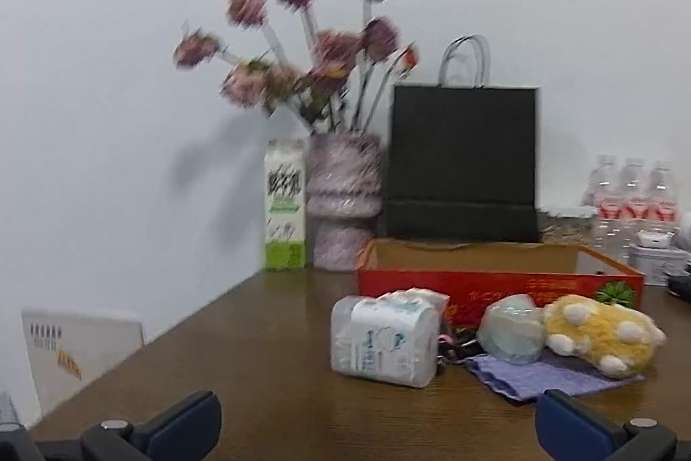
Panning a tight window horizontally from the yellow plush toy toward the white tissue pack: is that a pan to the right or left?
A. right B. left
B.
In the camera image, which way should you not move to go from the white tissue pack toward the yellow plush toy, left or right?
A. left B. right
A.
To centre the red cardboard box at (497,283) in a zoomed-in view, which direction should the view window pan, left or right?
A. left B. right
B.
